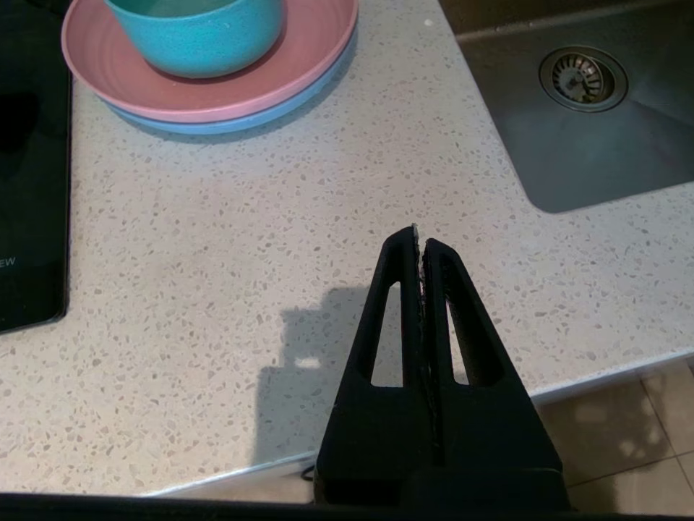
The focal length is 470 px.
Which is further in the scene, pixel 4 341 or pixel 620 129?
pixel 620 129

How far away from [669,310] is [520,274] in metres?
0.086

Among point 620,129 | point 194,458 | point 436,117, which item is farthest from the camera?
point 620,129

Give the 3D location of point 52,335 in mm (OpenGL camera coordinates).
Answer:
(-167, -43, -274)

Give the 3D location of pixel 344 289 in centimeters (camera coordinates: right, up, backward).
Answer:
(-0.1, -1.6, -27.2)

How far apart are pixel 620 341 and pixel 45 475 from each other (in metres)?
0.311

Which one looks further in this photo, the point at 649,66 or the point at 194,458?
the point at 649,66

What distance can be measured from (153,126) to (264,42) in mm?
91

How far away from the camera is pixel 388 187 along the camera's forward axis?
0.299 meters

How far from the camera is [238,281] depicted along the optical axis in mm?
278

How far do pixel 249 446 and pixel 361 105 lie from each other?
229mm

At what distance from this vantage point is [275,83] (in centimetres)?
32.4

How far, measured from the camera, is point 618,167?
0.560 meters

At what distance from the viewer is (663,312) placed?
10.17 inches

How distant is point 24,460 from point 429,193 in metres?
0.266

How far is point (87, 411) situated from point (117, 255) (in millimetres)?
90

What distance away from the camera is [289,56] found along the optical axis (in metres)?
0.333

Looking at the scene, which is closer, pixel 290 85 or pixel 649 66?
pixel 290 85

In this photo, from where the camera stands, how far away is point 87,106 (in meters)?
0.344

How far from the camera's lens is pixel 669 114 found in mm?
588

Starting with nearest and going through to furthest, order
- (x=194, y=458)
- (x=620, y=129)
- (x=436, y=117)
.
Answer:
1. (x=194, y=458)
2. (x=436, y=117)
3. (x=620, y=129)

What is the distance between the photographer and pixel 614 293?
264mm

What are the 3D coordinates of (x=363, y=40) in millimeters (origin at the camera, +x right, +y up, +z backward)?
(13, 167, -358)
